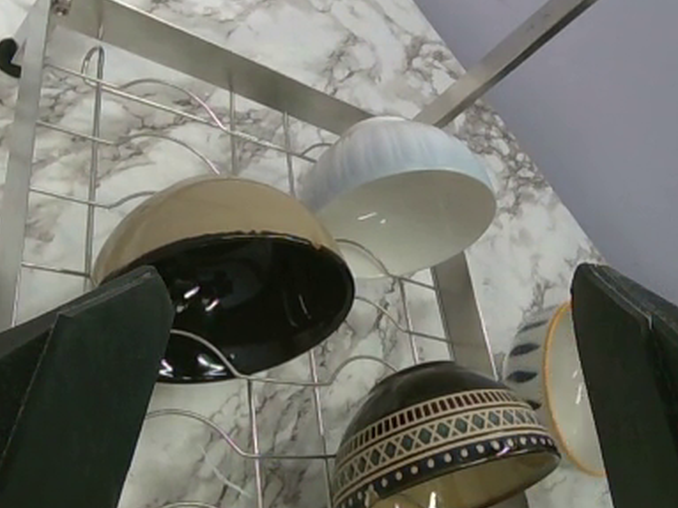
For the fingertips to be even with the dark patterned bowl at pixel column 441, row 450, the arm must advance 2.2 cm.
Measured against the claw, the dark patterned bowl at pixel column 441, row 450 lies right.
Measured along the approach axis, the fingertips are short of the white bowl at pixel column 397, row 193 by 16.0 cm.
The side offset from the fingertips to the white bowl at pixel column 397, row 193 works out to 0.5 cm right.
